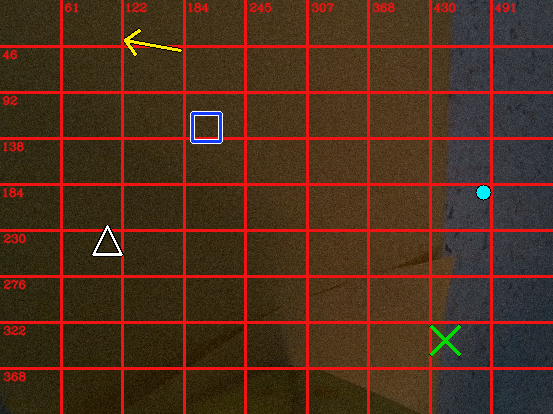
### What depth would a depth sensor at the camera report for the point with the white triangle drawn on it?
Around 66 millimetres.

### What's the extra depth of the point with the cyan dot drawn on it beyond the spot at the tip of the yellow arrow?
Around 67 millimetres.

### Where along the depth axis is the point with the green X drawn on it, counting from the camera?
Around 130 millimetres.

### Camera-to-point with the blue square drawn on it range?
Around 74 millimetres.

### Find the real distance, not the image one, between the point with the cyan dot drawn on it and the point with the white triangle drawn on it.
Around 109 millimetres.

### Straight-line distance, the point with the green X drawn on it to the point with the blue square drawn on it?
Around 99 millimetres.

